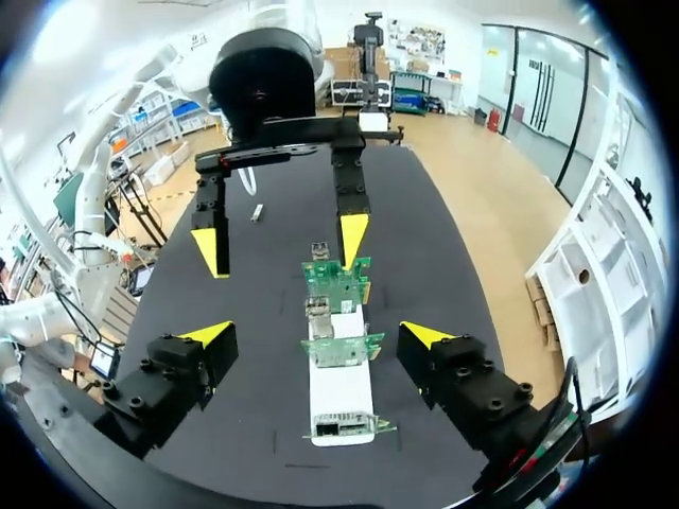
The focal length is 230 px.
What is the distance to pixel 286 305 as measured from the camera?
0.339 meters

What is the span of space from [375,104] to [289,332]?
2.506 meters

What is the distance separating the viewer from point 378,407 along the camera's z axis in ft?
0.746

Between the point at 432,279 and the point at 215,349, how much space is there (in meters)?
0.346

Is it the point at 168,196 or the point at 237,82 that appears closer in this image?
the point at 237,82

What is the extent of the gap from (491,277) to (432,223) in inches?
43.19

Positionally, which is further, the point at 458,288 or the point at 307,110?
the point at 458,288

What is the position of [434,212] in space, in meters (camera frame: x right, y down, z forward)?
(0.237, -0.076, 0.445)

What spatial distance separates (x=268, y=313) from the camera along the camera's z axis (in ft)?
1.094

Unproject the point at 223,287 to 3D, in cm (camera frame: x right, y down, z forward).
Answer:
(-18.4, 7.2, 36.9)

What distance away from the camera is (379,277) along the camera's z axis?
1.179 feet

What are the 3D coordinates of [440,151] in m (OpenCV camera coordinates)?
(1.298, -1.093, 2.130)

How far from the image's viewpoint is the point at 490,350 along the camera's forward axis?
0.246 meters

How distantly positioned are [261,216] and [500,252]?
1.548 m

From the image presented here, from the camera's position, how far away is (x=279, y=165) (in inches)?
24.53

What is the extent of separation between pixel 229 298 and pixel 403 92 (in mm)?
3859

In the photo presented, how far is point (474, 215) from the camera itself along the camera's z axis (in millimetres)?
1457

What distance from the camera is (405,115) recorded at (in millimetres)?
2951

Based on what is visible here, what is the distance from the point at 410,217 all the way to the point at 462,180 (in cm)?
179.9

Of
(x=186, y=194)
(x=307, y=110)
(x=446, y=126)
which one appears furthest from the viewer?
(x=446, y=126)

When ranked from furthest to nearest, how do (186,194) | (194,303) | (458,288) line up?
1. (186,194)
2. (194,303)
3. (458,288)

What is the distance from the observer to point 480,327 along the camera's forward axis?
0.901 ft

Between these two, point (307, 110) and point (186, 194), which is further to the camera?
point (186, 194)
